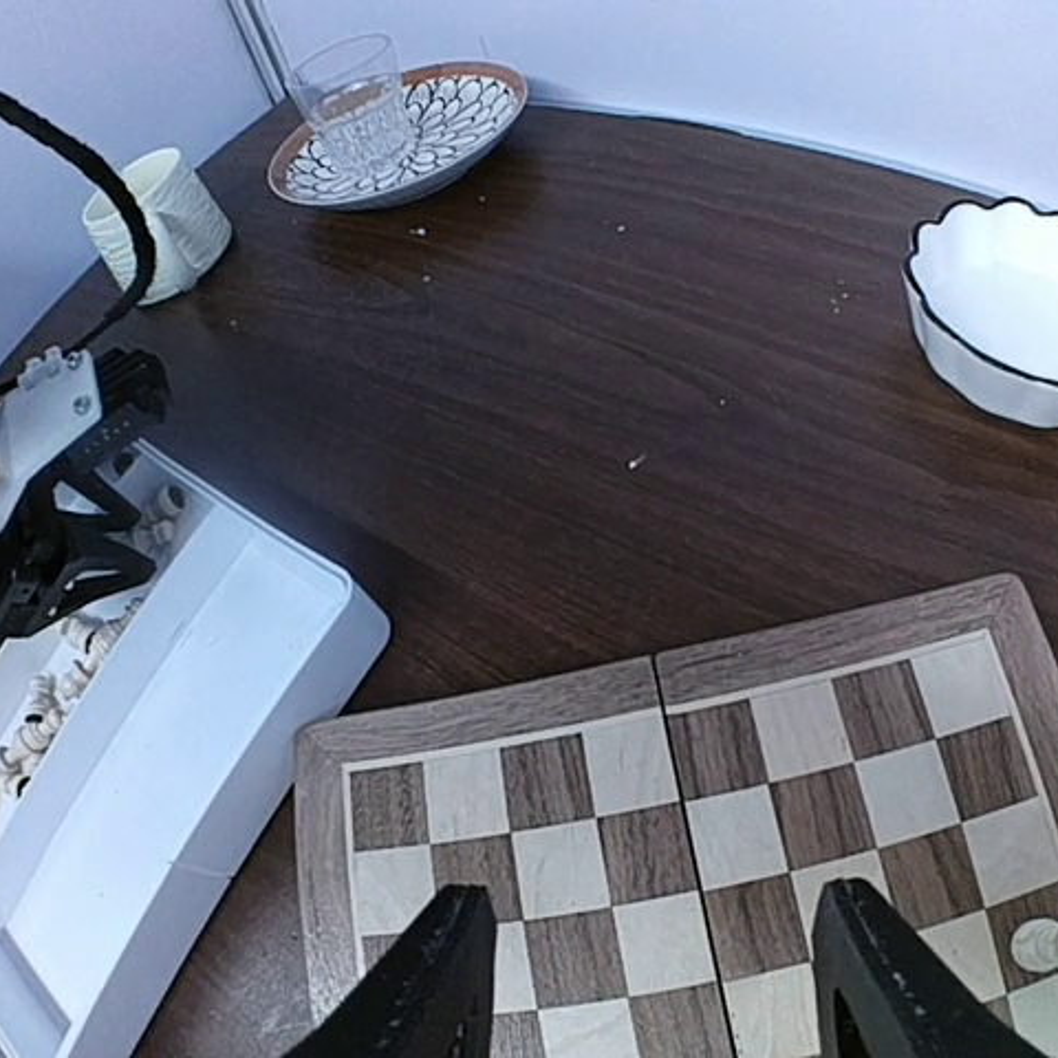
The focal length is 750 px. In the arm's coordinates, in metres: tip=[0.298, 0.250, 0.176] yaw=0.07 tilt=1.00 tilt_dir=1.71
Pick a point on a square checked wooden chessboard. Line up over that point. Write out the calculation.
Square checked wooden chessboard: at (655, 827)
Spot straight below the gripper: (709, 943)
Offset right in the image ≈ -0.016 m
Offset up in the image ≈ 0.039 m
Image right, in the arm's axes = (cos(yaw), sin(yaw)) = (cos(0.07), sin(0.07)) = (0.998, 0.070)
Image up, in the arm's axes = (-sin(yaw), cos(yaw)) = (-0.070, 0.998)
Move = offset right × image right + offset up × image up = -0.016 × (0.998, 0.070) + 0.039 × (-0.070, 0.998) = (-0.019, 0.038) m
Goal = tip + move = (0.298, 0.250) + (-0.019, 0.038) = (0.279, 0.288) m
Length of the move = √((-0.019)² + 0.038²) = 0.042 m
Lined up to begin with (within 0.02 m)? 0.042 ≥ 0.02, so no
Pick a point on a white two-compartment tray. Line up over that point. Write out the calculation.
White two-compartment tray: at (252, 638)
Spot straight below the gripper: (709, 943)
Offset right in the image ≈ -0.203 m
Offset up in the image ≈ 0.122 m
Image right, in the arm's axes = (cos(yaw), sin(yaw)) = (cos(0.07), sin(0.07)) = (0.998, 0.070)
Image up, in the arm's axes = (-sin(yaw), cos(yaw)) = (-0.070, 0.998)
Move = offset right × image right + offset up × image up = -0.203 × (0.998, 0.070) + 0.122 × (-0.070, 0.998) = (-0.211, 0.108) m
Goal = tip + move = (0.298, 0.250) + (-0.211, 0.108) = (0.087, 0.358) m
Length of the move = √((-0.211)² + 0.108²) = 0.237 m
Lined up to begin with (within 0.02 m)? 0.237 ≥ 0.02, so no
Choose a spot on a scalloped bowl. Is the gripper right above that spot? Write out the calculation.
Scalloped bowl: at (1037, 318)
Spot straight below the gripper: (709, 943)
Offset right in the image ≈ 0.191 m
Offset up in the image ≈ 0.276 m
Image right, in the arm's axes = (cos(yaw), sin(yaw)) = (cos(0.07), sin(0.07)) = (0.998, 0.070)
Image up, in the arm's axes = (-sin(yaw), cos(yaw)) = (-0.070, 0.998)
Move = offset right × image right + offset up × image up = 0.191 × (0.998, 0.070) + 0.276 × (-0.070, 0.998) = (0.171, 0.289) m
Goal = tip + move = (0.298, 0.250) + (0.171, 0.289) = (0.469, 0.539) m
Length of the move = √(0.171² + 0.289²) = 0.336 m
Lined up (within 0.02 m)? 0.336 ≥ 0.02, so no
